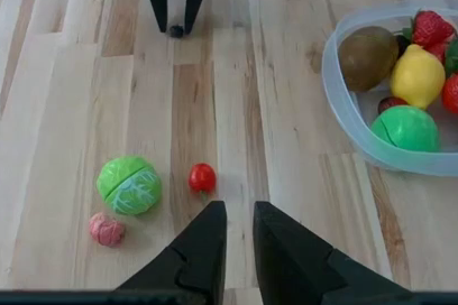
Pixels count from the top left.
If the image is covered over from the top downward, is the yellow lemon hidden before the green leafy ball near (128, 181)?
yes

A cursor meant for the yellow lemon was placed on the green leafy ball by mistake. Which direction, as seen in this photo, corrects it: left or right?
right

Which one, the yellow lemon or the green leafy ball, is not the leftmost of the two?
the yellow lemon

